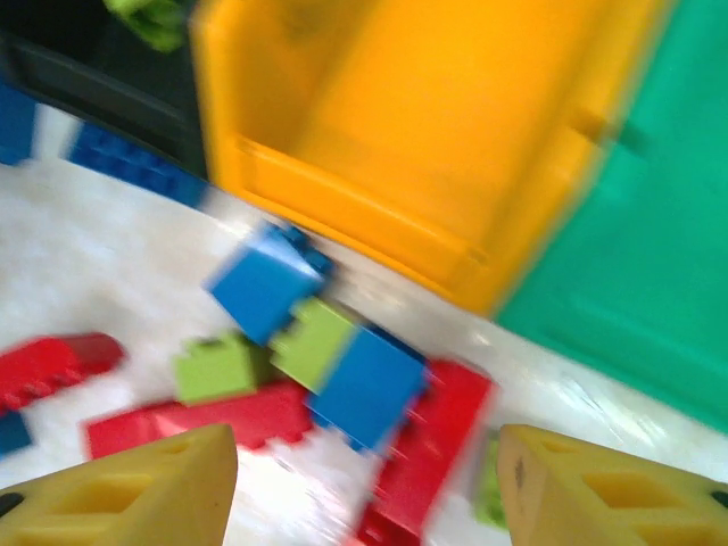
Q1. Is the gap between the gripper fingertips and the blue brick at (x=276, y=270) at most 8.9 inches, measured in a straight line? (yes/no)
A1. Yes.

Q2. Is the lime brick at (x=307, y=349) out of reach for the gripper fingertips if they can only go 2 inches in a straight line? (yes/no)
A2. Yes.

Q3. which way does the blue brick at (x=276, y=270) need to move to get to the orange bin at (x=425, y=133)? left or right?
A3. Right.

